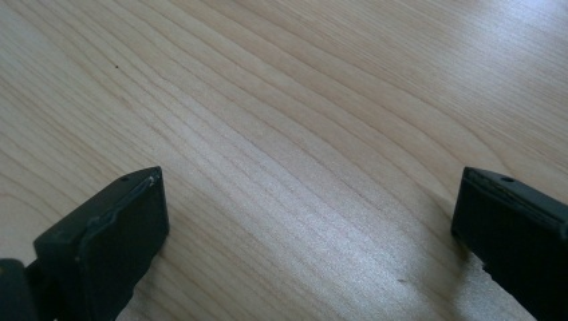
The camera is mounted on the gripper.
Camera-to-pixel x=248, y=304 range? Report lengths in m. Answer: About 0.087m.
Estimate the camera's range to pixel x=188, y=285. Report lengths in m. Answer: Roughly 0.089m from the viewpoint.
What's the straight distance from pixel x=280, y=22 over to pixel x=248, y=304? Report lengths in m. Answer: My estimate is 0.124m.
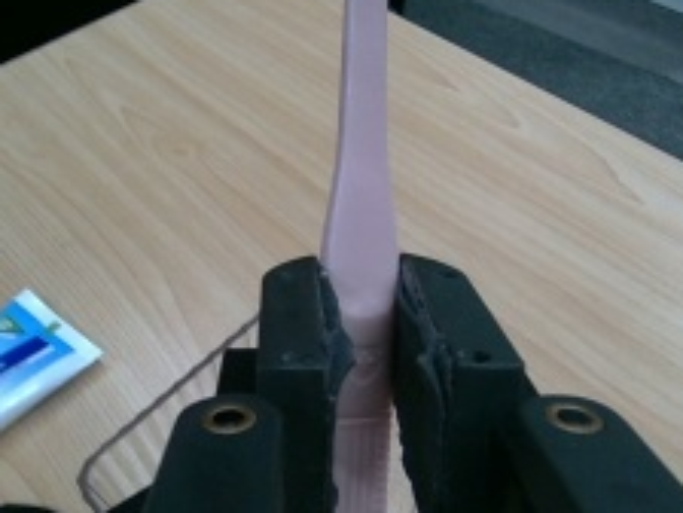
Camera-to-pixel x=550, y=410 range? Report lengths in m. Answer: About 0.074m.
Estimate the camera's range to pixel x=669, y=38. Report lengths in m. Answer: Roughly 1.501m from the viewpoint.
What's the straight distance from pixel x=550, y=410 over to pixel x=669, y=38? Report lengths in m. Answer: My estimate is 1.659m.
